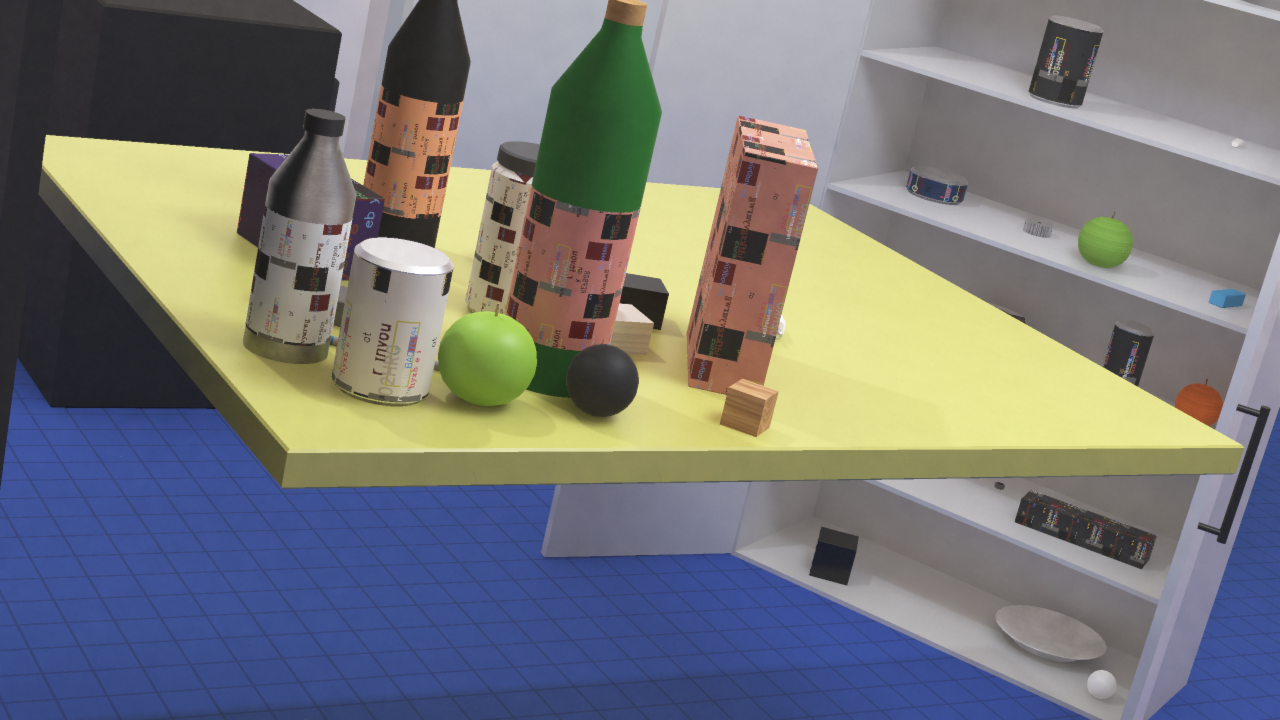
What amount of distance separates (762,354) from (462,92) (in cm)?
38.9

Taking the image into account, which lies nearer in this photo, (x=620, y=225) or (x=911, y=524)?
(x=620, y=225)

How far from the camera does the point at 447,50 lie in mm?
1809

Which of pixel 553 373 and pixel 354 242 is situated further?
pixel 354 242

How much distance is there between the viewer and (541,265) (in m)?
1.570

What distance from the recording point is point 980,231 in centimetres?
276.8

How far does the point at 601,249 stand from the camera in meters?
1.563

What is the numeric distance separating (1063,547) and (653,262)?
1006mm

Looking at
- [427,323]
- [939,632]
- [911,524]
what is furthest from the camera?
[911,524]

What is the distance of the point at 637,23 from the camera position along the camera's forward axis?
5.043 ft

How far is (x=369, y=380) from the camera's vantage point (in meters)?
1.485

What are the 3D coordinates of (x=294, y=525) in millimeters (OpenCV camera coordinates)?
(-478, 229, 2792)

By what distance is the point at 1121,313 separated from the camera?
2911 millimetres

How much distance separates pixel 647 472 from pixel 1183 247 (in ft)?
5.030

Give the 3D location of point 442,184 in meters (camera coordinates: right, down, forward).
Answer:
(-0.182, -0.162, 1.860)

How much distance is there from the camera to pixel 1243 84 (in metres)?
2.769

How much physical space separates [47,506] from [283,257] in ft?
4.293

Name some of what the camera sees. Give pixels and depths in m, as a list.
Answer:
- box (750, 254): 1.655 m
- cube (749, 407): 1.606 m
